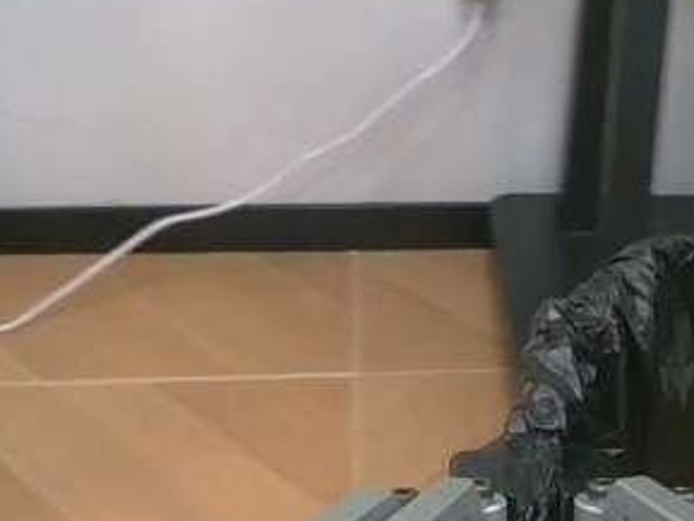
1. Estimate how far from the lens point [166, 250] is. Use metres. Just the number.
1.138
2. Depth reading at point [481, 214], in metres? Just the number.
1.109
3. What is the depth value of point [392, 406], in metres? Just the number.
0.901
